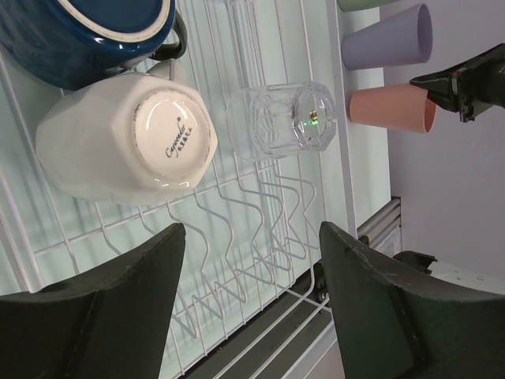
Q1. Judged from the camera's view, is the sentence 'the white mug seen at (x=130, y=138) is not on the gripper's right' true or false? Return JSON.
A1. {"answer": "true"}

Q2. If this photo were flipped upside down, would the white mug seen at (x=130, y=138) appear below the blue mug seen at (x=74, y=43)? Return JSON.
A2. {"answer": "no"}

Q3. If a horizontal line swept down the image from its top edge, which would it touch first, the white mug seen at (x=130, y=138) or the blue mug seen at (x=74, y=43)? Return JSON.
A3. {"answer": "the blue mug"}

